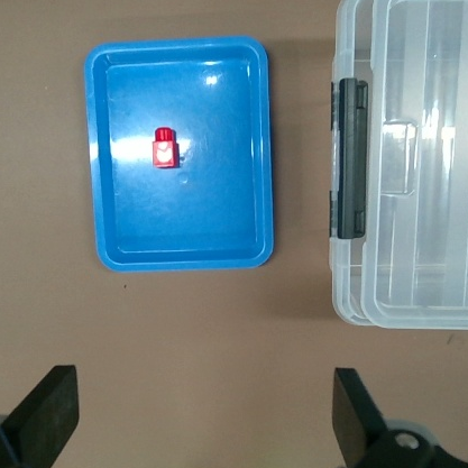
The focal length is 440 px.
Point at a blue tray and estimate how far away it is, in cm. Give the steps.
Pixel: (200, 213)
Edge pixels: (175, 41), (183, 269)
Size in pixels = sqrt((183 - 175)**2 + (269 - 41)**2) = 228 px
True size ~ 32.8 cm
Distance from the camera = focal length * true size / size in pixels = 440 * 32.8 / 228 = 63.3 cm
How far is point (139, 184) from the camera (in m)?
0.664
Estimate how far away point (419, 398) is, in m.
0.696
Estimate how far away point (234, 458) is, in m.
0.714
